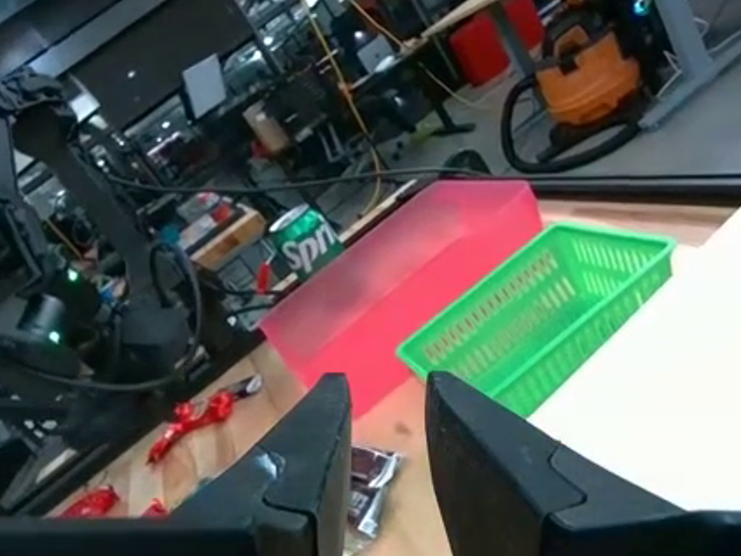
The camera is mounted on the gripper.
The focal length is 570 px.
<question>In the direction the fingers point, how far is the green basket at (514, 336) ahead of the jaws? In m, please. Digits only.</question>
<answer>0.278</answer>
<question>left or right to line up w/ the green basket?</question>
<answer>right</answer>
